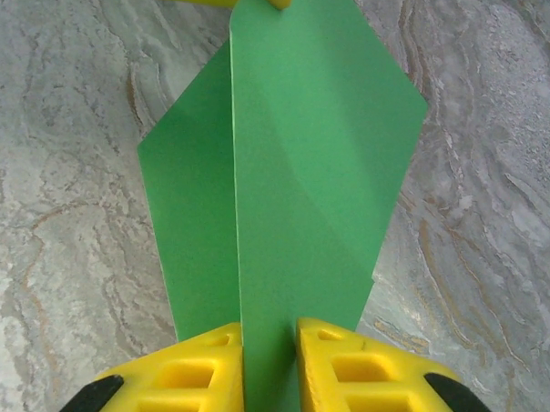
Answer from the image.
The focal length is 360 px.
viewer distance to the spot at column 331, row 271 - 11 cm
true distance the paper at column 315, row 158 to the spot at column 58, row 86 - 10 cm
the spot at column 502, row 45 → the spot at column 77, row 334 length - 26 cm
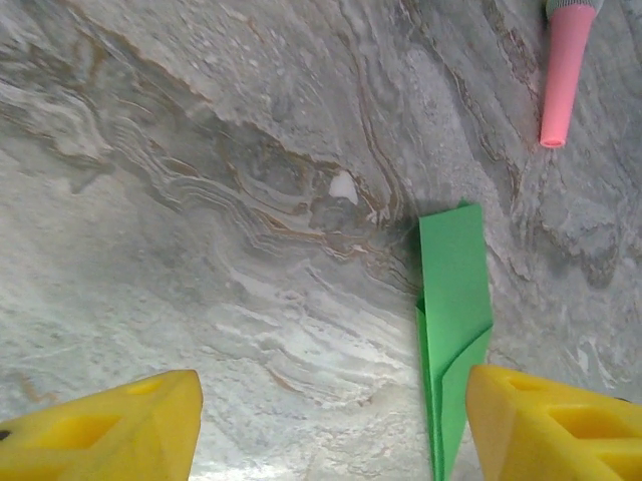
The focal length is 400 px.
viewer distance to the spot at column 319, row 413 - 21 cm
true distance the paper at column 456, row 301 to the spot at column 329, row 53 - 18 cm
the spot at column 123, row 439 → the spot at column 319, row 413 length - 17 cm
